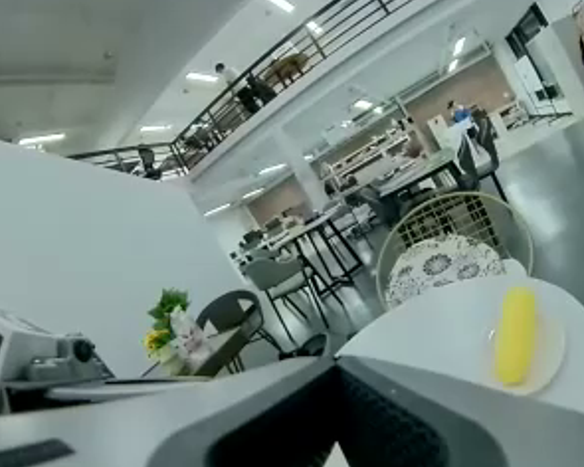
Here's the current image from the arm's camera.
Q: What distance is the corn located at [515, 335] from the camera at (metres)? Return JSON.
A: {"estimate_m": 0.31}
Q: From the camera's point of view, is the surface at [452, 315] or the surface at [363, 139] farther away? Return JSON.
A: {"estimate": "surface at [363, 139]"}
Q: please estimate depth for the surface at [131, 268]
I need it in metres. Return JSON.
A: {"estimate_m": 2.85}
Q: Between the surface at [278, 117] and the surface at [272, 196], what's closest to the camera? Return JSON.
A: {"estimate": "surface at [278, 117]"}
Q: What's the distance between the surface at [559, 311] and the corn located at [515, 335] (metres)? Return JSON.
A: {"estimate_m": 0.10}
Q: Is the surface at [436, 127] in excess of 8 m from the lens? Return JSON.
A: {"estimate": false}
